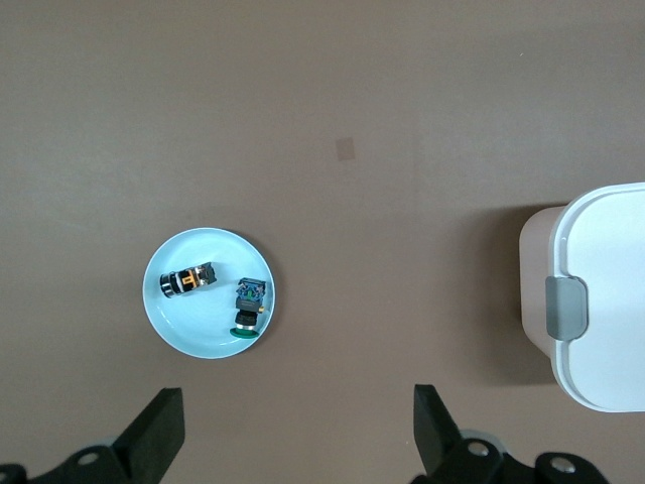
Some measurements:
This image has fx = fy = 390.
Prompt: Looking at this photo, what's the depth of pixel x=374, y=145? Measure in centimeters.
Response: ~53 centimeters

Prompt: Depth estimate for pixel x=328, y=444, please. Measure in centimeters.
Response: ~58 centimeters

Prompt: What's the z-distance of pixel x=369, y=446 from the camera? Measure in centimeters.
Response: ~57 centimeters

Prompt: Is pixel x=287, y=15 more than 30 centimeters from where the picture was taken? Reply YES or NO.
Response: YES

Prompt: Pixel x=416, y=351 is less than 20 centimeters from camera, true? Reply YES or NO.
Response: NO

